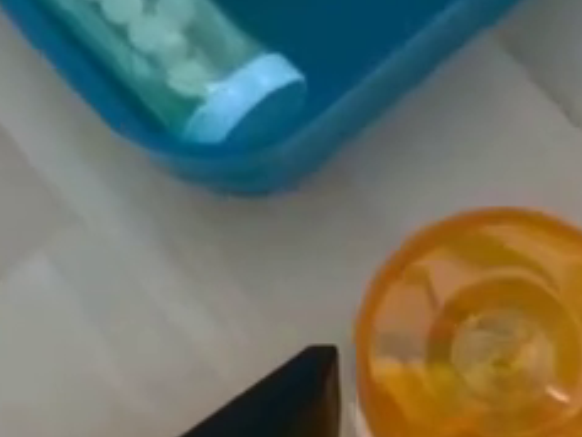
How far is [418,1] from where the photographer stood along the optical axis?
0.592ft

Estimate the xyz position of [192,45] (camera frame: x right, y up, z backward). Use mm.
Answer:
(-17, 32, -153)

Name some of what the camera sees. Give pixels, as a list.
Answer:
- orange bottle (504,359)

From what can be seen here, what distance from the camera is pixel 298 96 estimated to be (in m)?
0.158

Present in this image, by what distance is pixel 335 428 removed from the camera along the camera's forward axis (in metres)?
0.104

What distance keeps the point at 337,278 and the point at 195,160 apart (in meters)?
0.042

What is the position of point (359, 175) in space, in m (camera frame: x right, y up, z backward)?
(0.016, 0.009, -0.175)

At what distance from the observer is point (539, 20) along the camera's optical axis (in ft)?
0.598

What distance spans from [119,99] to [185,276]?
39 mm

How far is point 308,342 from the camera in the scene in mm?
168

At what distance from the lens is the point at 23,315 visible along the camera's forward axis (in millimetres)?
170

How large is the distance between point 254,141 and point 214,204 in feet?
0.080

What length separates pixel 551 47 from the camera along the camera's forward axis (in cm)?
18.1

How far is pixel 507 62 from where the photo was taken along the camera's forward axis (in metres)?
0.180

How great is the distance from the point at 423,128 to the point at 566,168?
0.034m
